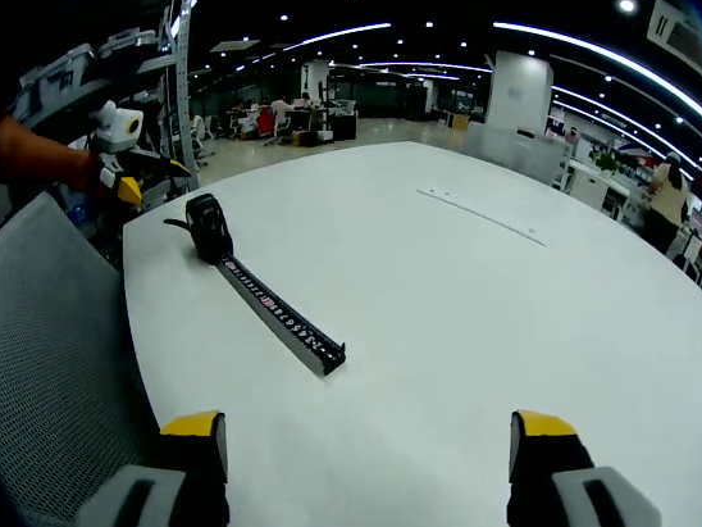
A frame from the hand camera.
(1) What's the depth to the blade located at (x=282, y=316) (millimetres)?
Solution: Roughly 253 mm.
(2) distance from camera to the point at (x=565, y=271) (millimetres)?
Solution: Around 346 mm.
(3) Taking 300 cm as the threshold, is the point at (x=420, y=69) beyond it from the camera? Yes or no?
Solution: yes
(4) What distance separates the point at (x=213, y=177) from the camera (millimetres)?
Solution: I'd say 3370 mm.
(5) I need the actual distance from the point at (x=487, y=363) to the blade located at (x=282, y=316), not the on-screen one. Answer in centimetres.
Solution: Straight line: 20 cm.
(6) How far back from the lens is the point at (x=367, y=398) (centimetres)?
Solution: The depth is 19 cm.
